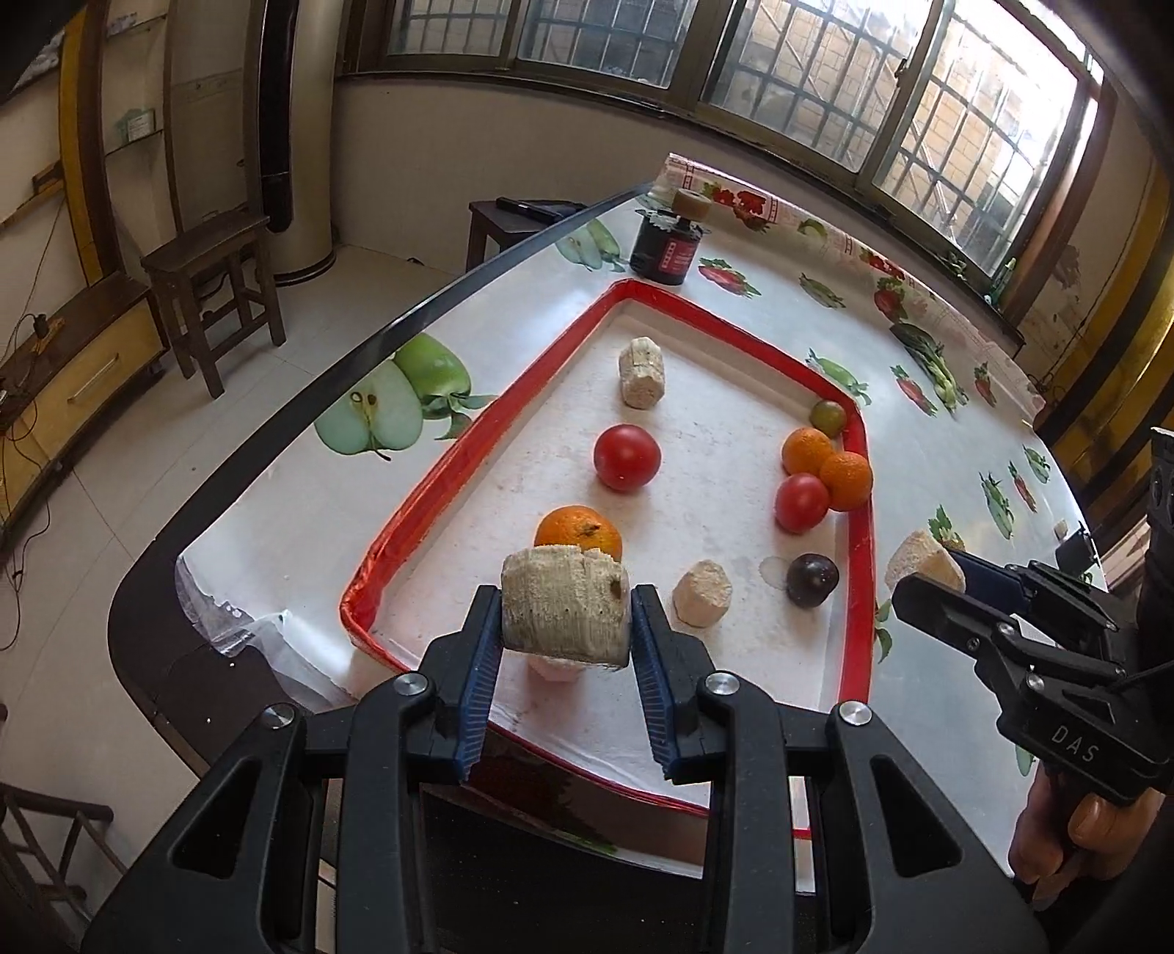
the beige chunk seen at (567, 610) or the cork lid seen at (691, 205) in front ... the beige chunk
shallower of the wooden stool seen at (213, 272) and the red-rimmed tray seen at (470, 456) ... the red-rimmed tray
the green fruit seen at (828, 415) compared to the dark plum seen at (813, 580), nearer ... the dark plum
